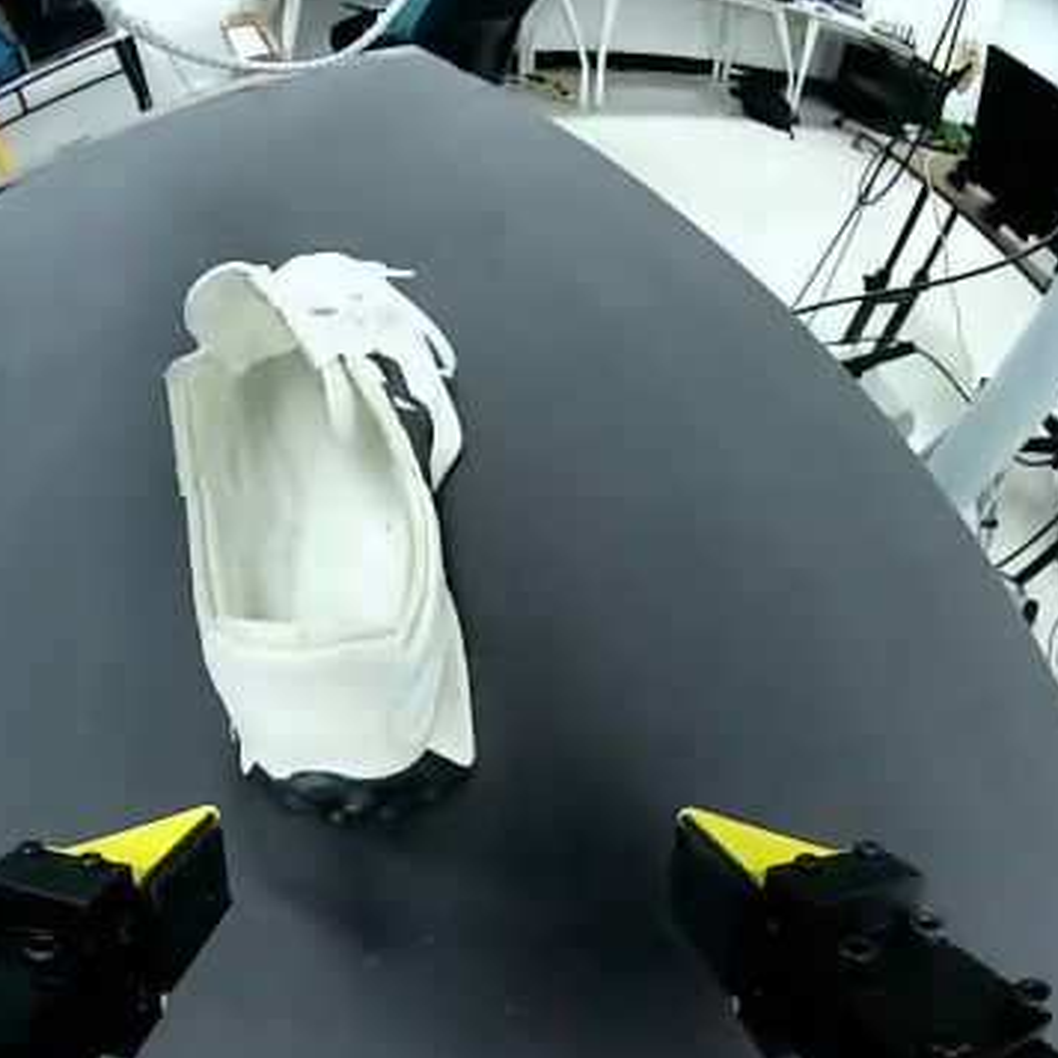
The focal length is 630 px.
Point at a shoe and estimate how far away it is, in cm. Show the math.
Position in the image: (313, 554)
Edge pixels: (189, 553), (440, 526)
Size in the image = sqrt((440 - 189)^2 + (553 - 526)^2) = 252 px
Actual size: about 7.6 cm
Depth = focal length * actual size / size in the image = 630 * 7.6 / 252 = 19.0 cm
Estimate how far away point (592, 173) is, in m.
0.460
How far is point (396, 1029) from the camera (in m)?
0.190
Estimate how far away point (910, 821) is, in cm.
21.5
